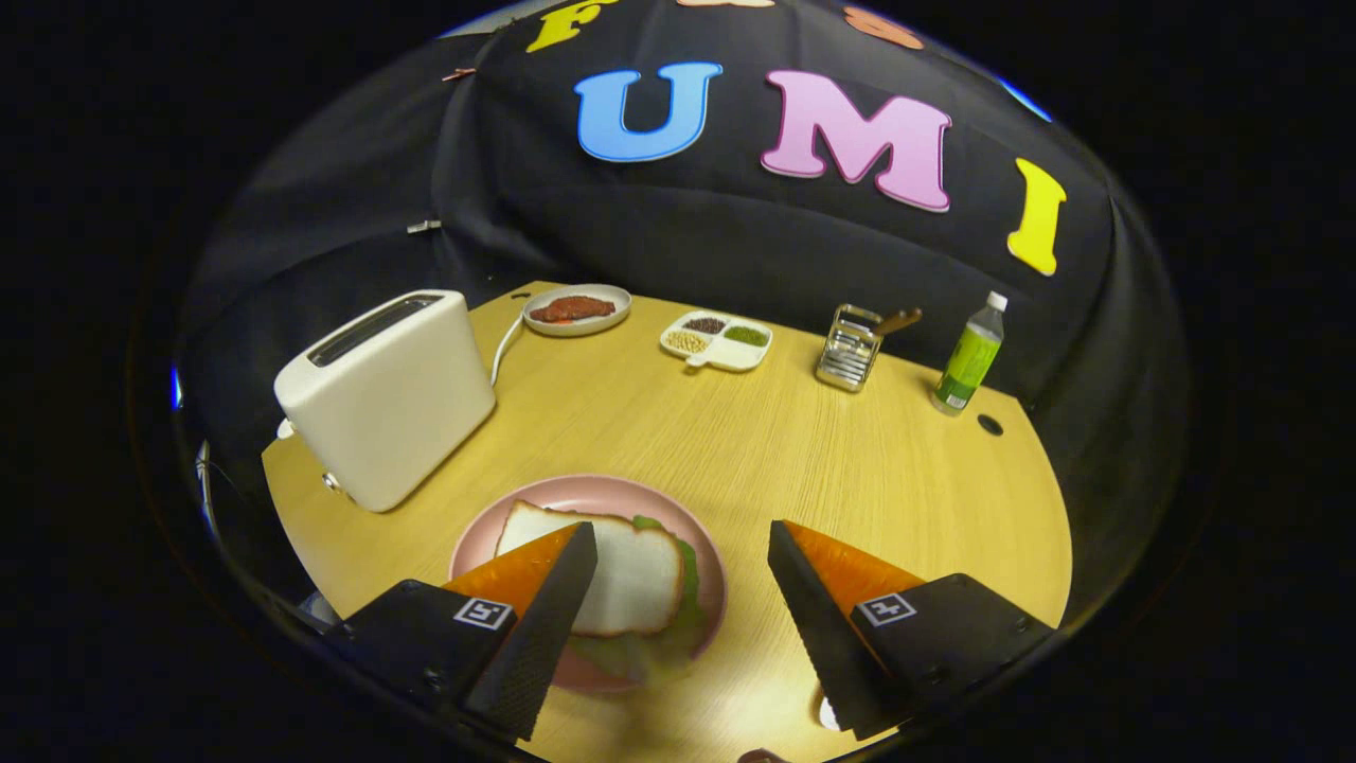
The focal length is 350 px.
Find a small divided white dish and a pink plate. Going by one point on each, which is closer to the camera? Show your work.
Small divided white dish: pixel (708, 348), depth ≈ 48.9 cm
Pink plate: pixel (595, 494), depth ≈ 25.7 cm
Compare the depths: 25.7 < 48.9
Closer: pink plate
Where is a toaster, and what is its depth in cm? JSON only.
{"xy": [397, 364], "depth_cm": 20.7}
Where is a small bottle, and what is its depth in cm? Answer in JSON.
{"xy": [981, 337], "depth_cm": 33.7}
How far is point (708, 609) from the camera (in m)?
0.184
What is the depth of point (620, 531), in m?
0.219
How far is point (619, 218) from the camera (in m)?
0.625
